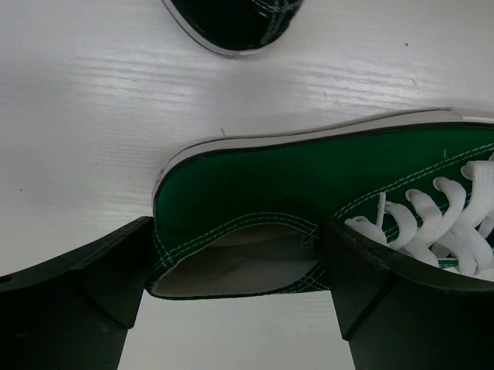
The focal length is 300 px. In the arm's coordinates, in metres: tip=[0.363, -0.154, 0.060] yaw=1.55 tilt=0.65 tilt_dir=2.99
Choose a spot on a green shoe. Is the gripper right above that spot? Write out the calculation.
Green shoe: at (241, 203)
Going straight down, the gripper lands at: (237, 222)
Offset right in the picture ≈ 0.002 m
Offset up in the picture ≈ 0.010 m
Picture right, in the arm's axes = (cos(yaw), sin(yaw)) = (cos(1.55), sin(1.55)) = (0.021, 1.000)
Picture up, in the arm's axes = (-sin(yaw), cos(yaw)) = (-1.000, 0.021)
Move = offset right × picture right + offset up × picture up = 0.002 × (0.021, 1.000) + 0.010 × (-1.000, 0.021) = (-0.010, 0.002) m
Goal = tip + move = (0.363, -0.154) + (-0.010, 0.002) = (0.353, -0.152) m
Distance to move = √((-0.010)² + 0.002²) = 0.010 m
Lined up (within 0.02 m)? 0.010 < 0.02, so yes
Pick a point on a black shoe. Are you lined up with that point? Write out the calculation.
Black shoe: at (230, 27)
Going straight down, the gripper lands at: (237, 222)
Offset right in the picture ≈ -0.001 m
Offset up in the picture ≈ 0.088 m
Picture right, in the arm's axes = (cos(yaw), sin(yaw)) = (cos(1.55), sin(1.55)) = (0.021, 1.000)
Picture up, in the arm's axes = (-sin(yaw), cos(yaw)) = (-1.000, 0.021)
Move = offset right × picture right + offset up × picture up = -0.001 × (0.021, 1.000) + 0.088 × (-1.000, 0.021) = (-0.088, 0.001) m
Goal = tip + move = (0.363, -0.154) + (-0.088, 0.001) = (0.275, -0.153) m
Distance to move = √((-0.088)² + 0.001²) = 0.088 m
Lined up (within 0.02 m)? 0.088 ≥ 0.02, so no
